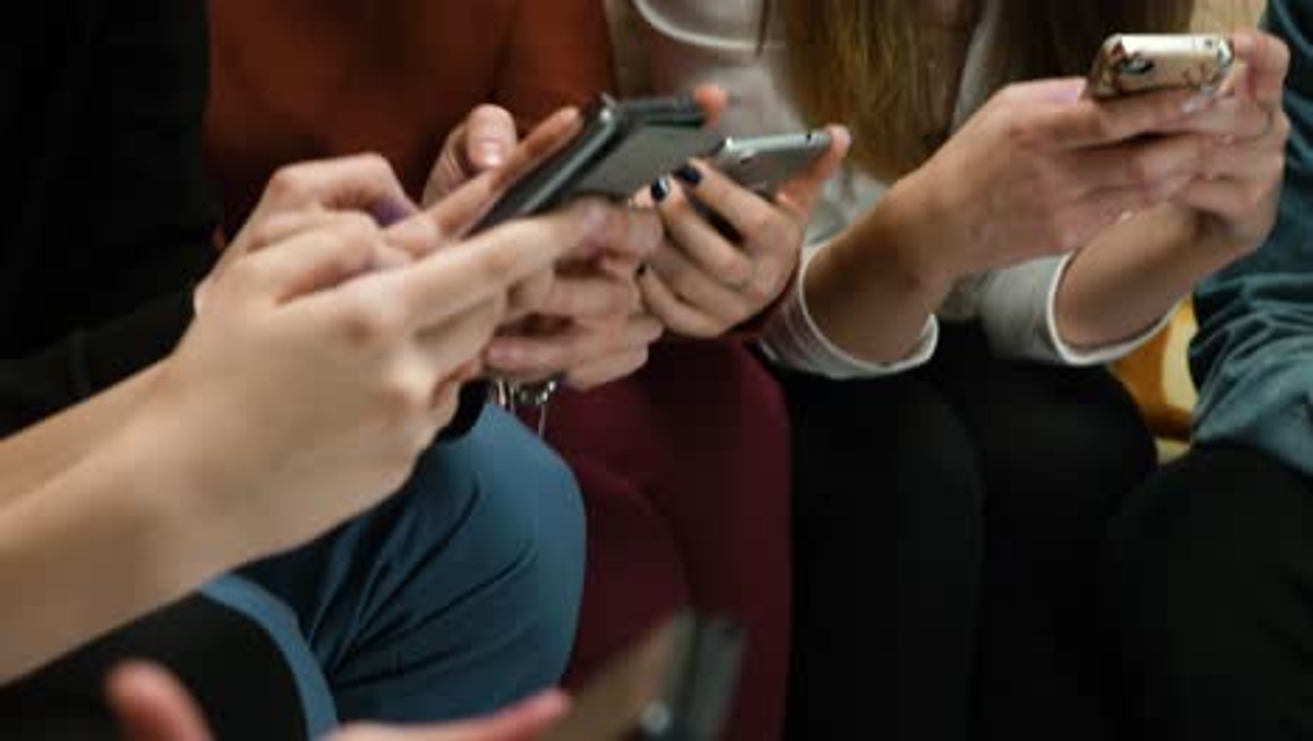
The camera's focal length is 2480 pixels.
In this photo, of the white smartphone at (1160, 63) and the black smartphone at (613, 155), the more distant one is the white smartphone.
Along the camera's viewing axis, pixel (904, 436) is 1.5m out.
The sleeve cuff at (823, 352) is at a depth of 1.5m.
The direct distance between pixel (1151, 512) and the black smartphone at (613, 155) works out to 0.5m.
The image puts pixel (318, 65) at a depth of 1.5m.
